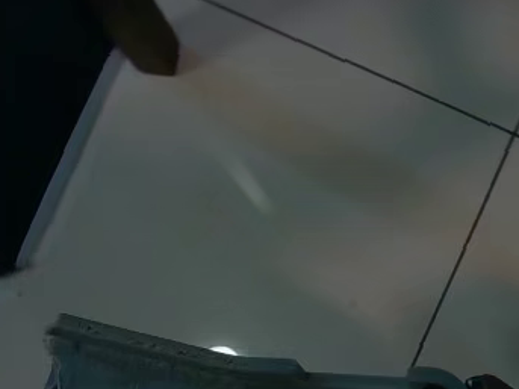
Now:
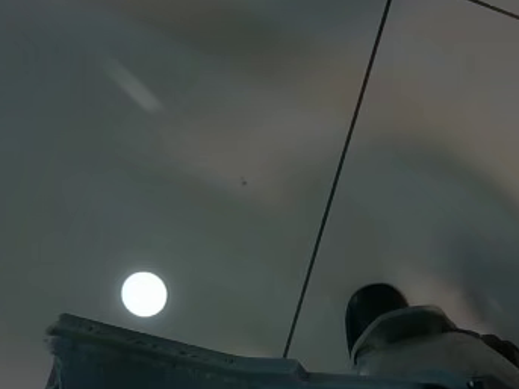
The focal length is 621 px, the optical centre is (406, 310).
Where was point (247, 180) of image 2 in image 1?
[356, 301]
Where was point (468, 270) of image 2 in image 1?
out of view
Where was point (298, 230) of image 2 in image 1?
[396, 352]
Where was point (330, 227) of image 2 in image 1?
[426, 353]
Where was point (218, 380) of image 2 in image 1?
on the gripper
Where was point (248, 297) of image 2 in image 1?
out of view
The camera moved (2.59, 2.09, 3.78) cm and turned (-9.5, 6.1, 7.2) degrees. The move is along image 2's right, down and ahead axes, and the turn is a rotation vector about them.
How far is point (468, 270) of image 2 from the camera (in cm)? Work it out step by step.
In image 1: out of view, so can't triangulate
Depth ≈ 65.4 cm
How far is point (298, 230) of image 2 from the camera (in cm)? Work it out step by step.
In image 1: (396, 352)
Lens distortion: small
Without the rotation = (396, 352) rotated by (9.5, -6.1, -7.2) degrees = (328, 254)
Disparity in x = 328 − 298 = 30 px
Pixels from centre = 328 − 406 = -78 px
Depth = (focal length × move right − pixels from centre × move ahead) / disparity = (621 × 2.59 − (-78) × 3.78) / 30 = (1608.39 − (-294.84)) / 30 = 1903.23 / 30 = 63.4 cm
